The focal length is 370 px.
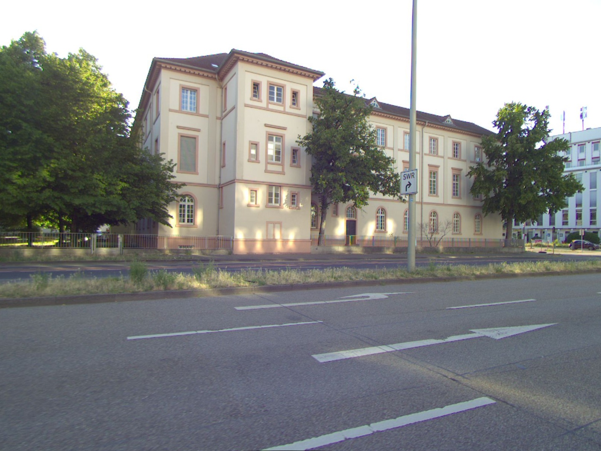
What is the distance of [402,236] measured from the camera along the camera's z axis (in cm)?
3735

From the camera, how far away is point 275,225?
84.9 ft

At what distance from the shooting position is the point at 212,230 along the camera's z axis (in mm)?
27492

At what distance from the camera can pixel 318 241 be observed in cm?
2911

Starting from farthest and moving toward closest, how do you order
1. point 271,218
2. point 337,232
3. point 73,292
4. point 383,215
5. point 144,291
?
point 383,215, point 337,232, point 271,218, point 144,291, point 73,292

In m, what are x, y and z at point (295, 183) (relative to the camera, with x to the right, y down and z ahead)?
(-0.42, -2.89, 26.61)

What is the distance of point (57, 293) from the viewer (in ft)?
22.2

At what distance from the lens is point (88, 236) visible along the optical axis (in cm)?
2512

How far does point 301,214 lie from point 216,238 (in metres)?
6.55

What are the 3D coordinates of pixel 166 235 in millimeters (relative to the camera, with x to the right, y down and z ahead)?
(-9445, 676, 25859)

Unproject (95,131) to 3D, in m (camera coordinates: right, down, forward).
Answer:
(-11.16, -4.92, 19.81)

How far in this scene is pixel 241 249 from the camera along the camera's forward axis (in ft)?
80.9

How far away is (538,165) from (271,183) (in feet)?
87.1

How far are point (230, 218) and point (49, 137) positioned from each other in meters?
11.0

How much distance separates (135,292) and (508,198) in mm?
39151

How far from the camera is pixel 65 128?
63.6 feet

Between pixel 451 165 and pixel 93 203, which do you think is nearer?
pixel 93 203

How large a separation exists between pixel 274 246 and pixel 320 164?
636 centimetres

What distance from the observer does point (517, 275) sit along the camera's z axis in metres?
13.2

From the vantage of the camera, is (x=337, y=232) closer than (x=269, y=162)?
No

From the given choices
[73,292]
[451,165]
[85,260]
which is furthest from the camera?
[451,165]

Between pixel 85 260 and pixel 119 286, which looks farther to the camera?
pixel 85 260

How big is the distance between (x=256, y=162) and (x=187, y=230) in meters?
7.01
